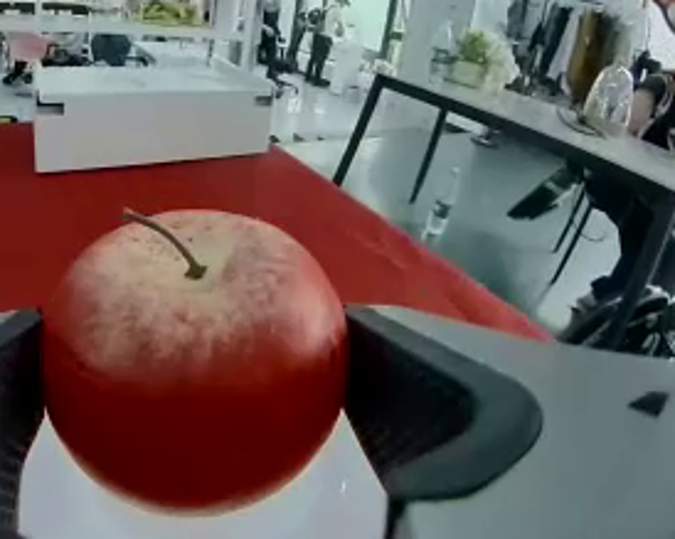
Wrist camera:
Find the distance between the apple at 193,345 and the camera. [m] 0.064 m
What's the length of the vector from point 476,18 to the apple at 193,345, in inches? 181.2 in
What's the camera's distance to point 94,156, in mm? 267 mm
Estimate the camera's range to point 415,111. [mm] 4073 mm
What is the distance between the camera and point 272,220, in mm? 302 mm
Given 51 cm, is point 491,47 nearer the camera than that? no
